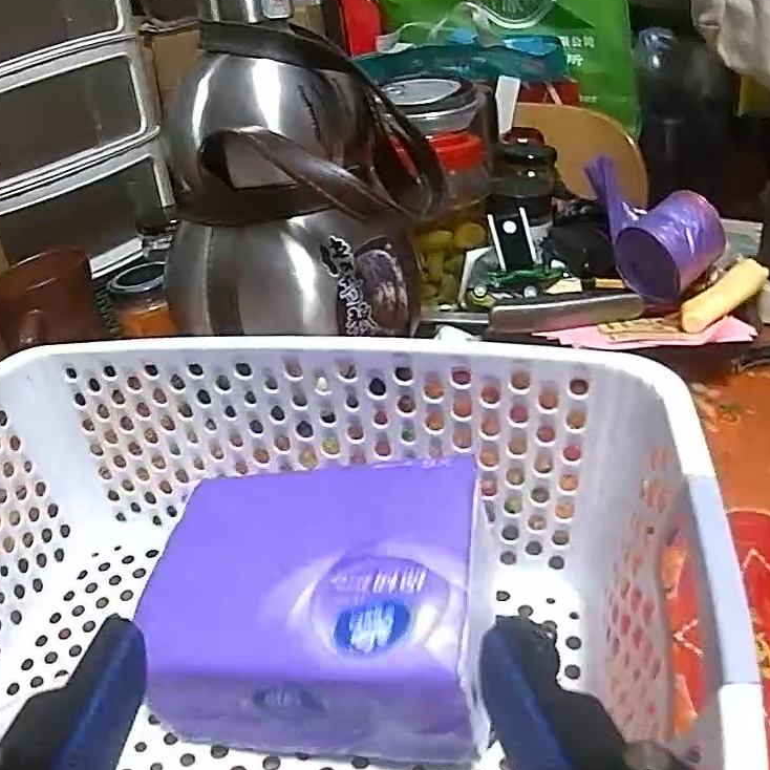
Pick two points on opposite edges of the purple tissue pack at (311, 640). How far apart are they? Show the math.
Physical span ≈ 10.6 cm
Edges: (308, 752), (318, 469)
Apparent span = √((318 − 308)² + (752 − 469)²) = 283 px
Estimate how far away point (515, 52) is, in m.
0.733
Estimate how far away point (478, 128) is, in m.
0.442
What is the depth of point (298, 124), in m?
0.301
